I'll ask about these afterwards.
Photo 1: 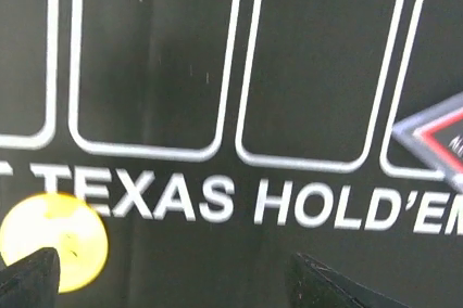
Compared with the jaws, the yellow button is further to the left in the image.
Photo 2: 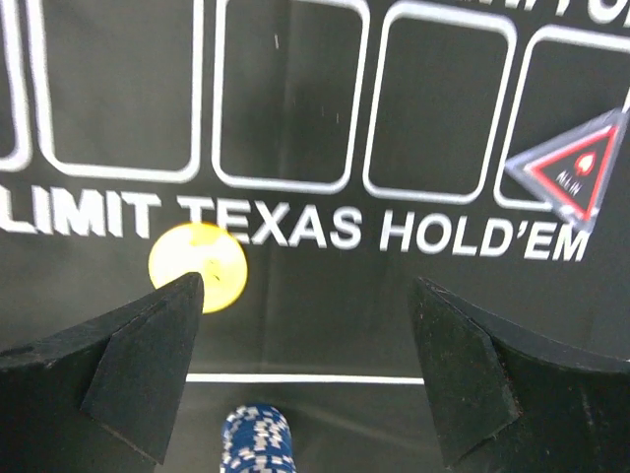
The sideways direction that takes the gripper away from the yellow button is right.
